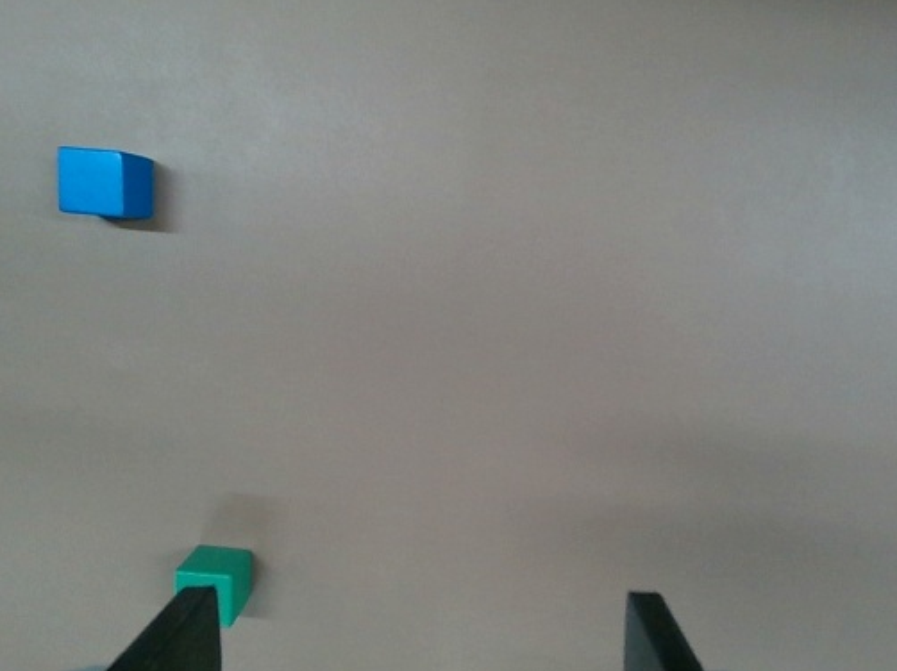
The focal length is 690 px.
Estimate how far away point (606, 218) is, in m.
0.577
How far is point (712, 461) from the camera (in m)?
0.614
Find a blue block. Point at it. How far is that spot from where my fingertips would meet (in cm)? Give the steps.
Where the fingertips would meet: pixel (430, 607), depth ≈ 16.4 cm
Blue block: pixel (104, 182), depth ≈ 52.1 cm
Ahead = object depth - fingertip depth = 52.1 - 16.4 = 35.7 cm
Right of the fingertips ≈ -27.1 cm
Down from the fingertips ≈ -19.1 cm
Distance = √(ahead² + right² + down²) = √(35.7² + (-27.1)² + (-19.1)²) = 48.7 cm
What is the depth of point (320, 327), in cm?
59.3
